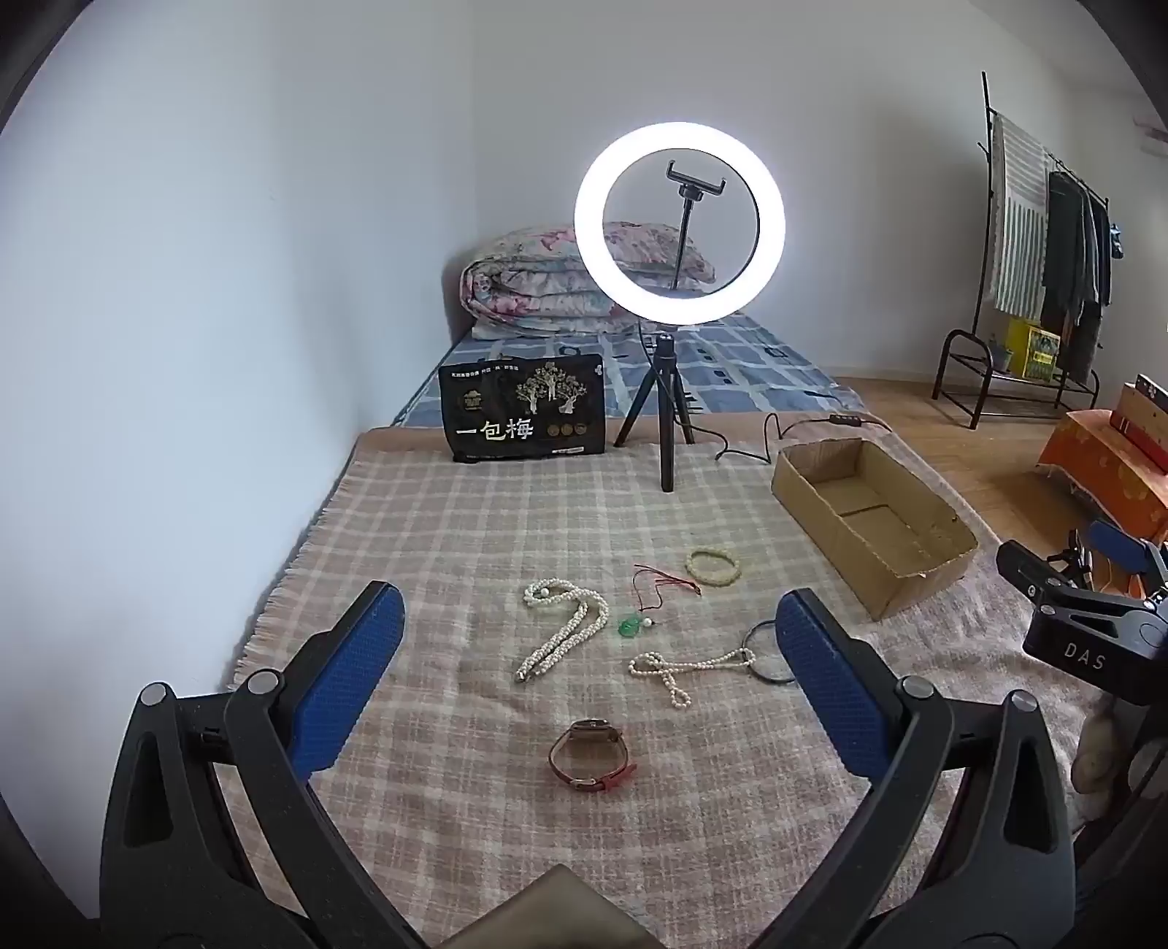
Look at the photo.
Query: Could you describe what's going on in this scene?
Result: A gripper with blue pads reaches over a plaid blanket where a watch, beaded jewellery and an open cardboard box are laid out. Behind them stand a black packet and a lit ring light on a tripod, with folded floral bedding further back. Clothes hang on a rack to the right, and part of another gripper is visible at the edge.
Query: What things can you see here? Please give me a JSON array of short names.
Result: ["ring light", "tripod", "phone holder", "black packet", "cardboard box", "white beaded necklace", "pale beaded bracelet", "green pendant on red cord", "string of small white beads", "dark bangle", "watch", "plaid blanket", "folded floral bedding", "clothes rack", "hanging clothes", "yellow box", "orange cloth", "gripper"]
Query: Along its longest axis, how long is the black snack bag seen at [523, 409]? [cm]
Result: My estimate is 23.5 cm.
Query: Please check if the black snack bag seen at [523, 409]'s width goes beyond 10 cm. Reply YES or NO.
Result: YES.
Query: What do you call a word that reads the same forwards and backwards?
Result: A palindrome.
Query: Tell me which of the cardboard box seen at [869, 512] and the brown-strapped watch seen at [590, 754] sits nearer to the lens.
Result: The brown-strapped watch is nearer.
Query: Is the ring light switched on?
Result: Yes, it's glowing white.
